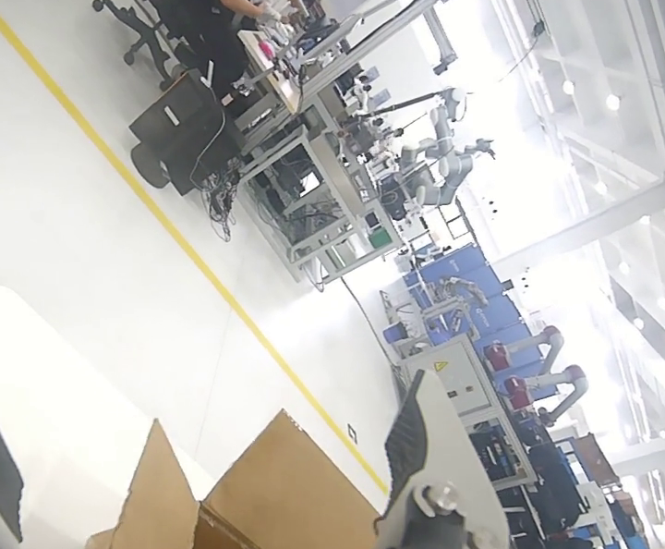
How far do you reckon the point at x=616, y=152 is from the box located at x=282, y=508? 8.1 meters.
What's the depth to the box located at x=282, y=508? 0.4 meters.
Verify: the point at x=536, y=431 has smaller depth from the camera than the point at x=616, y=152. True or false? True.
The point at x=566, y=115 further away than the point at x=628, y=6? True or false? True.
Looking at this photo, what's the depth of the point at x=552, y=317? 7.9 meters.
Let me know the depth of the point at x=539, y=203. 7.6 meters.
What's the z-distance of the point at x=653, y=405 from the camera? 7.8 meters.
